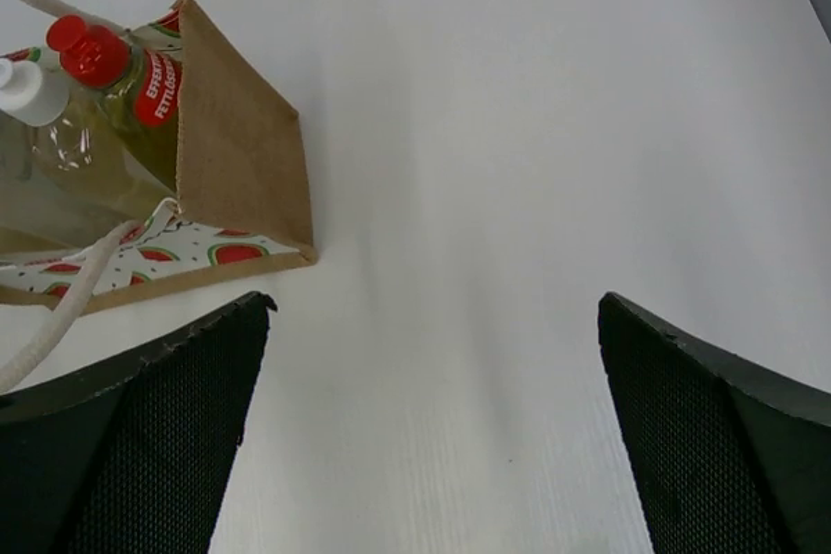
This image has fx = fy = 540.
What depth would a depth sensor at the camera report for the white cap near 35,93 (centimetres)?
In this image, the depth of the white cap near 35,93 is roughly 28 cm.
Is the gripper more to the left than the red label near 155,110 is? (yes/no)
no
Estimate how much forward motion is left before the fingertips draw even with the red cap near 93,54. Give it in centimetres.
The forward offset of the red cap near 93,54 from the gripper's fingertips along the gripper's pointing direction is 15 cm.
Lateral offset, tool tip to the red cap near 93,54 (centimetres)?
The left-right offset of the red cap near 93,54 with respect to the end effector is 17 cm to the left.
Camera view: the white cap near 35,93 left or right of the gripper?
Relative to my fingers, the white cap near 35,93 is on my left.
How much farther forward along the gripper's pointing direction is the red label near 155,110 than the fingertips (centimetres)?
Ignoring sideways offset, the red label near 155,110 is ahead of the fingertips along the gripper's axis by 16 cm.
